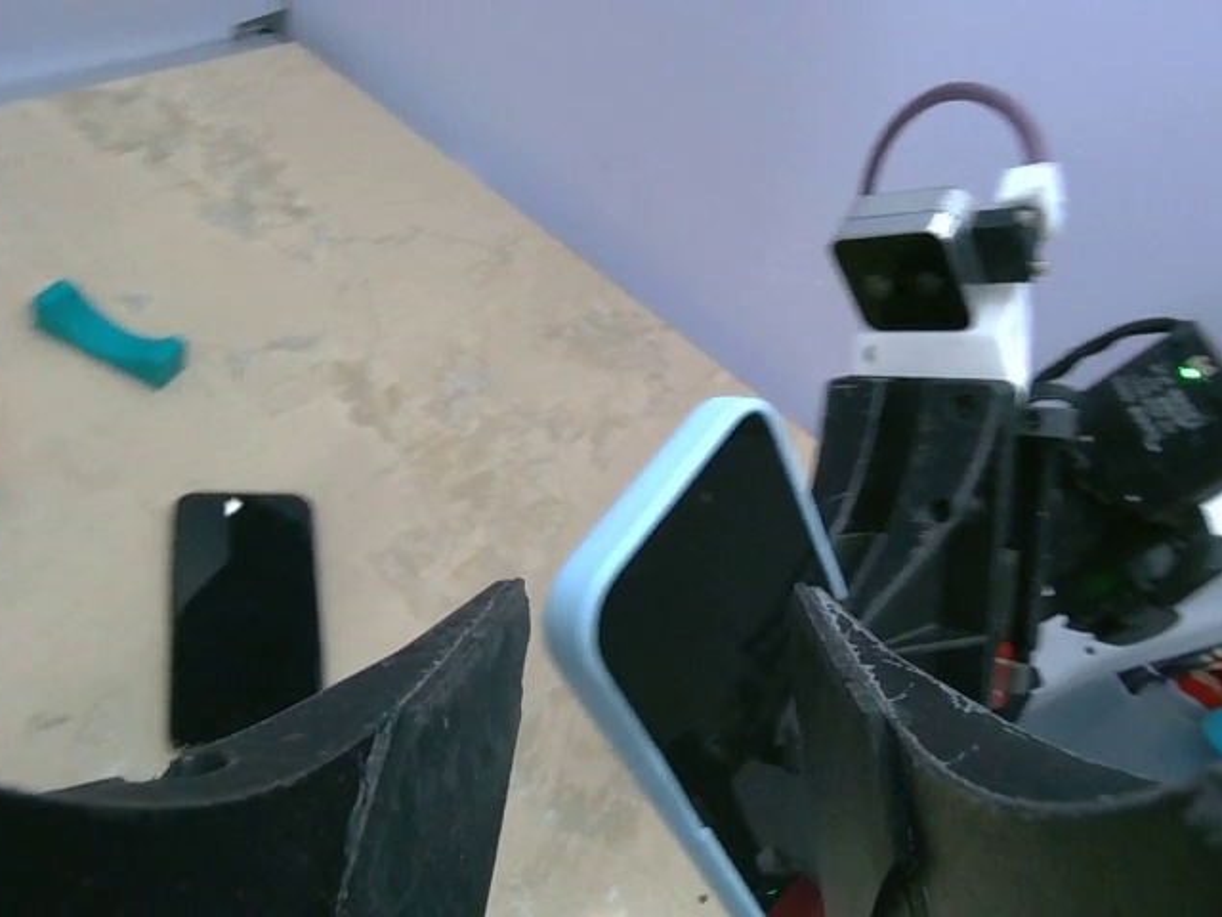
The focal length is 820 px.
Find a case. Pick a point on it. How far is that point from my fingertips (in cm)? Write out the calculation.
Where the fingertips would meet: at (657, 600), depth ≈ 14.8 cm
Case: at (692, 593), depth ≈ 16.1 cm
Ahead = object depth - fingertip depth = 16.1 - 14.8 = 1.3 cm
Right of the fingertips ≈ 0.6 cm
Down from the fingertips ≈ 0.1 cm
Straight-line distance = √(ahead² + right² + down²) = √(1.3² + 0.6² + 0.1²) = 1.4 cm
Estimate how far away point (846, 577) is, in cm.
22.9
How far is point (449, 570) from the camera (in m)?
0.515
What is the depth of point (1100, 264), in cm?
63.4
